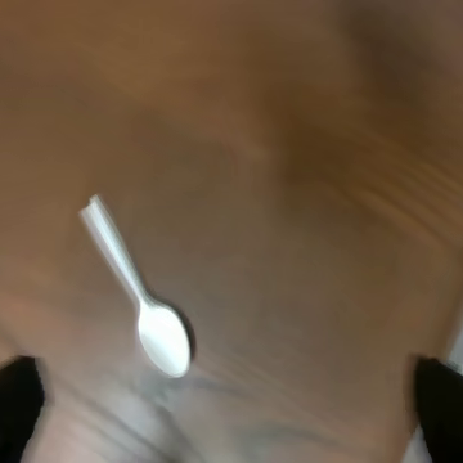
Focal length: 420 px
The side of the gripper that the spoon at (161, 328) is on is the left.
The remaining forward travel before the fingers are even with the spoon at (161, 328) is 21 cm.
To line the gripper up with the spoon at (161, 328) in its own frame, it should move 5 cm to the left and 16 cm down.
